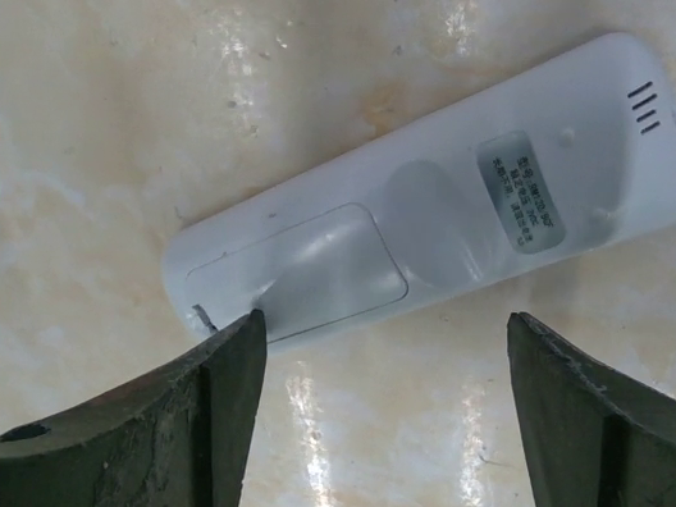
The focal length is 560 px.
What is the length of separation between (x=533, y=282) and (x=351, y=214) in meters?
0.06

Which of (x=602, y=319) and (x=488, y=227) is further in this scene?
(x=602, y=319)

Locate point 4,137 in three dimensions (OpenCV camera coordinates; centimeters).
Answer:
(-10.3, -3.6, 18.2)

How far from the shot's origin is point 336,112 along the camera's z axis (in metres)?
0.14

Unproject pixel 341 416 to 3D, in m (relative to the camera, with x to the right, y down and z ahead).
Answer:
(0.002, 0.056, 0.190)

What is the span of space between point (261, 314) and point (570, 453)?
8.1cm

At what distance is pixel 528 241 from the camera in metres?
0.12

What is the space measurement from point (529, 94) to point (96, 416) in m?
0.10

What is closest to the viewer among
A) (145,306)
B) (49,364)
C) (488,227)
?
(488,227)

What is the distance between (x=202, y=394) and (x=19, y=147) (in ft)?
0.41

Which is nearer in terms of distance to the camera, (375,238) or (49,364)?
(375,238)

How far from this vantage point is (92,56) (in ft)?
0.53

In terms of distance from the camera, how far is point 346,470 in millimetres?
201

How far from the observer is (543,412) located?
0.359 feet

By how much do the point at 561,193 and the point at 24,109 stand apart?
0.16 metres

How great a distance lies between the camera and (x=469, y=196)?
120 millimetres

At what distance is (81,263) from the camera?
19.6 centimetres

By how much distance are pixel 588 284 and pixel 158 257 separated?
131mm

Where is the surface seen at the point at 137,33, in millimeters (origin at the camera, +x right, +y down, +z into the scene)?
(-53, -59, 153)

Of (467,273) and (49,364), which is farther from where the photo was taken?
(49,364)

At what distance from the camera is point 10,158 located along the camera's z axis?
0.19 m

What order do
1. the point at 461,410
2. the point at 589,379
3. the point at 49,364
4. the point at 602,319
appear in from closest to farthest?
the point at 589,379
the point at 602,319
the point at 461,410
the point at 49,364

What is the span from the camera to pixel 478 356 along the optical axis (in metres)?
0.16
